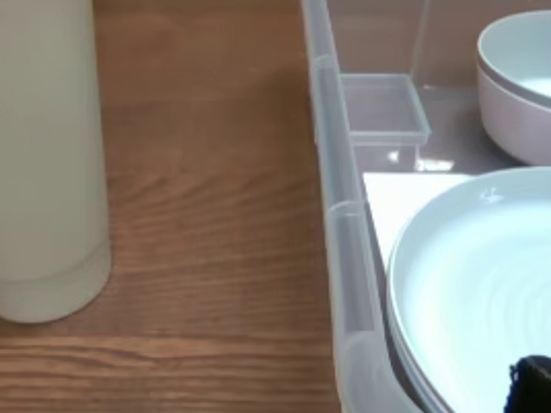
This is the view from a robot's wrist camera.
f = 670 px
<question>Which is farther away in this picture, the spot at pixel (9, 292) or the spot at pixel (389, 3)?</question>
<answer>the spot at pixel (389, 3)</answer>
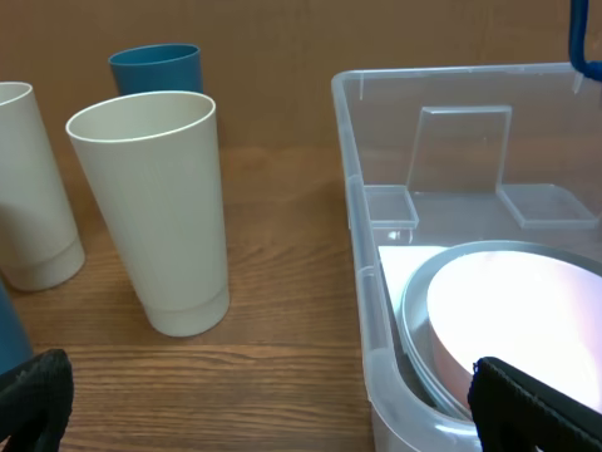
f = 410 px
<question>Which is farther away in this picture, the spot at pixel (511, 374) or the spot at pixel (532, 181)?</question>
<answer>the spot at pixel (532, 181)</answer>
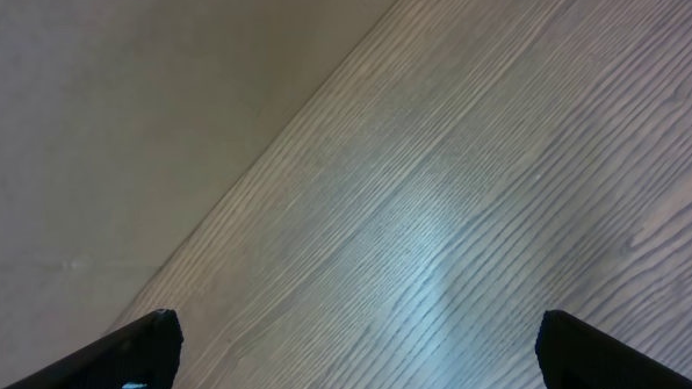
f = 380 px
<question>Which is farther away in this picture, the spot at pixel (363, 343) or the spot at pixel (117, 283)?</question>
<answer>the spot at pixel (117, 283)</answer>
